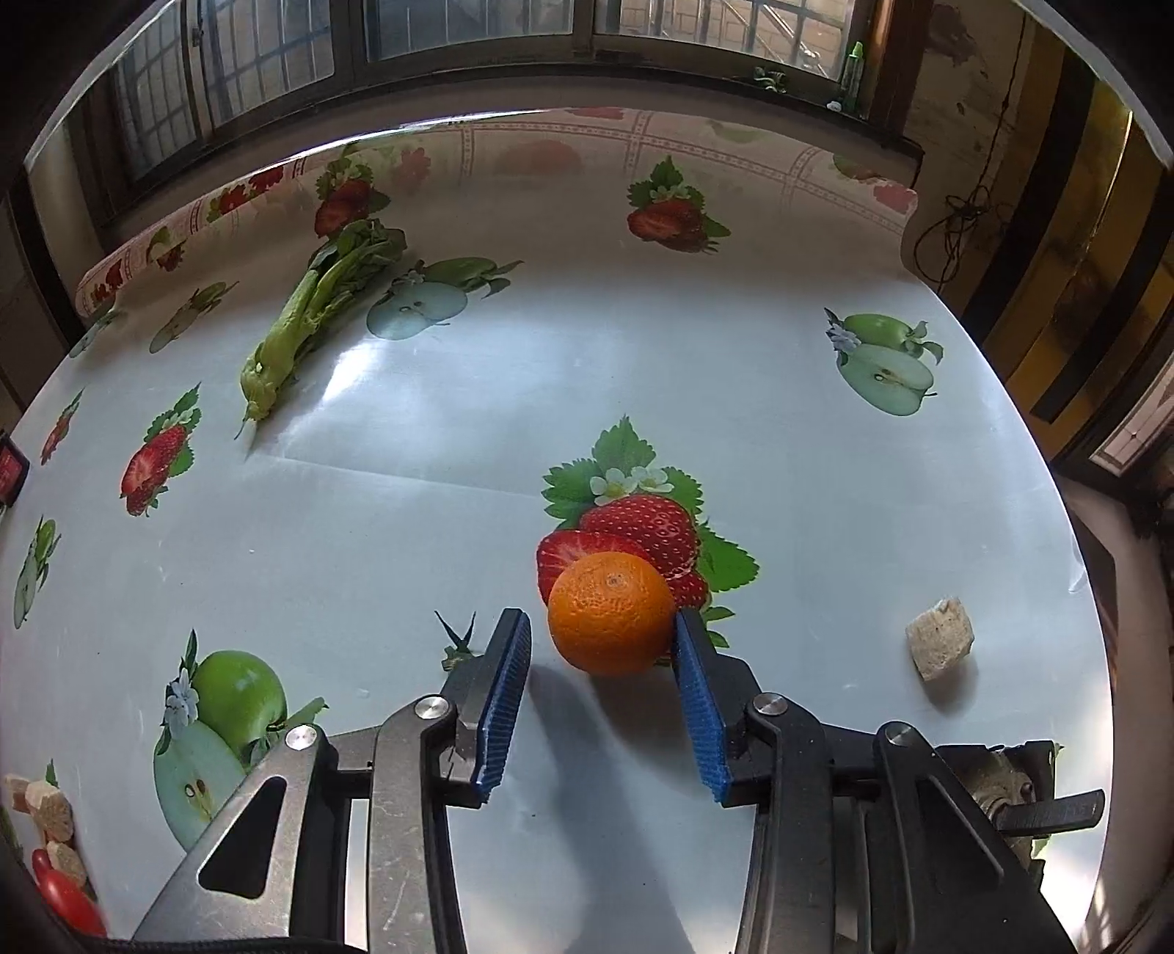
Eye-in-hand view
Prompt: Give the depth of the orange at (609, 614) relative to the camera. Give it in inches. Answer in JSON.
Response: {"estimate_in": 4.4}

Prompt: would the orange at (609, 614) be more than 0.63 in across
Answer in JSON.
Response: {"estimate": true}

